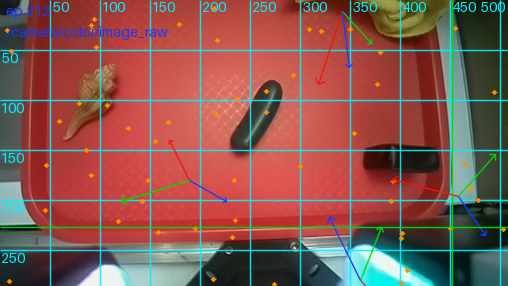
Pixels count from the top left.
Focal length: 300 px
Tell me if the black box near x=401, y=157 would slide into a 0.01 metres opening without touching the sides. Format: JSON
{"value": false}
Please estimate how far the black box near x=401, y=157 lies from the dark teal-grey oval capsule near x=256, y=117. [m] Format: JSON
{"value_m": 0.126}
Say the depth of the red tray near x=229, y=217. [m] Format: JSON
{"value_m": 0.280}
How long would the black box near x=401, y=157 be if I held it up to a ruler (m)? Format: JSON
{"value_m": 0.063}
